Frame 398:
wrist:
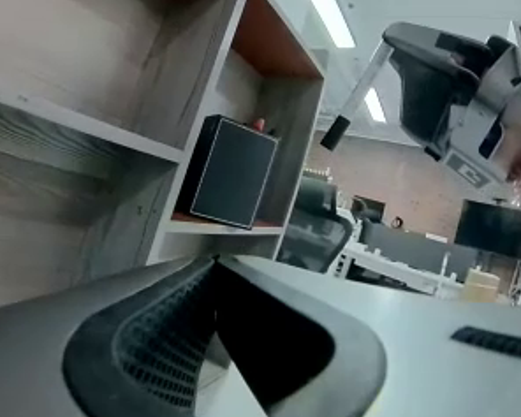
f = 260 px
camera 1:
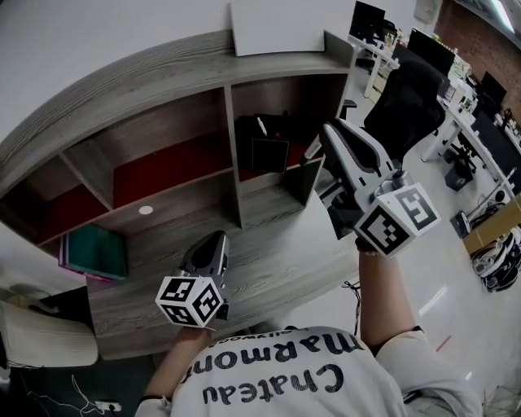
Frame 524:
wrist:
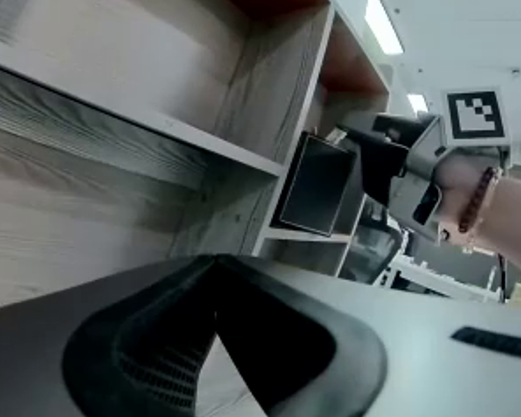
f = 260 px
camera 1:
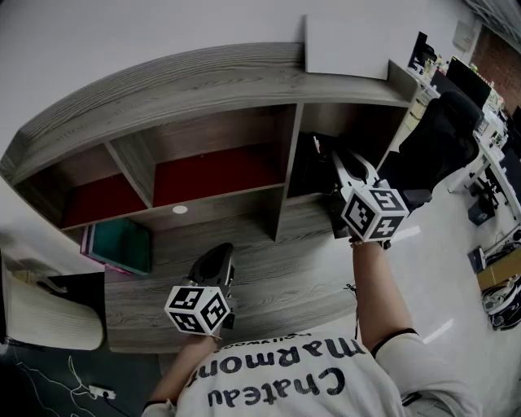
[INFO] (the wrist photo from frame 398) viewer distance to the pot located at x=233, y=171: 29.9 cm
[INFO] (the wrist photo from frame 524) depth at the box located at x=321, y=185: 34.2 cm
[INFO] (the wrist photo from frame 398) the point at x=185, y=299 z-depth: 9.4 cm
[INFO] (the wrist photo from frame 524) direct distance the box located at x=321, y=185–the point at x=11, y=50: 33.3 cm
